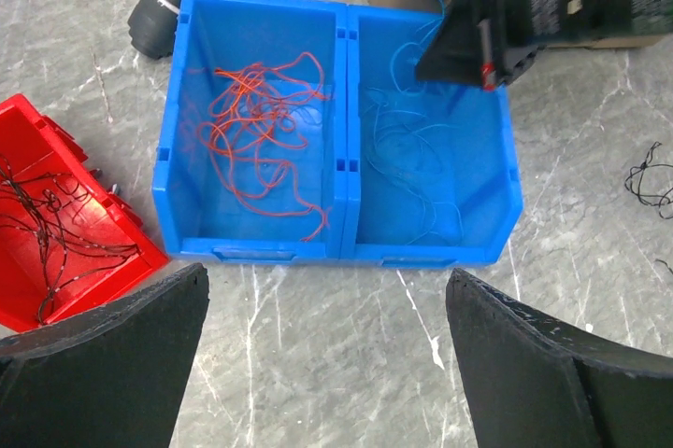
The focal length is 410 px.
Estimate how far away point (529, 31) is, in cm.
26.6
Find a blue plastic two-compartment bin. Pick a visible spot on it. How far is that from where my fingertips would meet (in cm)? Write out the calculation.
Where the fingertips would meet: pixel (327, 274), depth ≈ 14.9 cm
Blue plastic two-compartment bin: pixel (407, 163), depth ≈ 46.6 cm
Ahead = object depth - fingertip depth = 46.6 - 14.9 = 31.7 cm
Right of the fingertips ≈ 7.9 cm
Down from the fingertips ≈ -9.0 cm
Total distance = √(ahead² + right² + down²) = √(31.7² + 7.9² + (-9.0)²) = 33.9 cm
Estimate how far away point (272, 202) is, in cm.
42.9
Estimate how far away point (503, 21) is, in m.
0.265
